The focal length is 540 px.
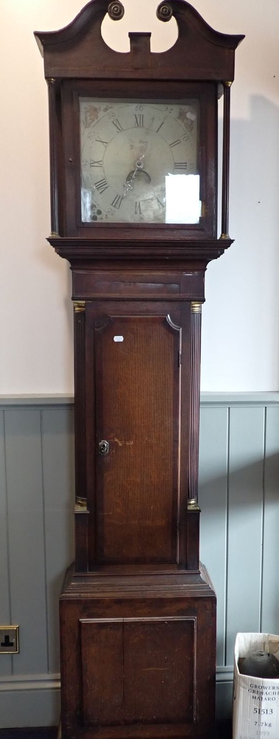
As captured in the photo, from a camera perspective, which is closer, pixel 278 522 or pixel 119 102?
pixel 119 102

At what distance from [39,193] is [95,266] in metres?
0.41

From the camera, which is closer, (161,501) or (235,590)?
(161,501)

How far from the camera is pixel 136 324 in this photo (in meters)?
1.48

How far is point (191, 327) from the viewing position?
1.50 m

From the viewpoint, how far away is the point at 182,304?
149 cm

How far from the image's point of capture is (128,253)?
1.44m

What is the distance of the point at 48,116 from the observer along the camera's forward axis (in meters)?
1.48

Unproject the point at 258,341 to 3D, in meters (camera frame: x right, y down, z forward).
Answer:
(0.40, -0.09, 1.80)

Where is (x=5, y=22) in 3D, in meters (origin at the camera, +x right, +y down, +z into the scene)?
(-0.41, -1.05, 1.64)

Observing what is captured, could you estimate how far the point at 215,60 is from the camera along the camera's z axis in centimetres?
140

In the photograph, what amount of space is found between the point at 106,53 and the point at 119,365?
0.80 m

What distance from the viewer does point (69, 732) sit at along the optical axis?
1573 millimetres

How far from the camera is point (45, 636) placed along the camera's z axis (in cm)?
179

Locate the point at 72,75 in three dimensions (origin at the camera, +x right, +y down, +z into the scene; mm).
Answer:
(-172, -753, 1385)

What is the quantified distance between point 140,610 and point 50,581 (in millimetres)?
390

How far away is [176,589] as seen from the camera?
1.54 meters

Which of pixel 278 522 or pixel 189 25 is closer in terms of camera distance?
pixel 189 25

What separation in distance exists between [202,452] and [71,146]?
3.30 ft

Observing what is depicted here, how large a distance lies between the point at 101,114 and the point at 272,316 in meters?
0.83

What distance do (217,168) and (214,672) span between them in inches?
56.5
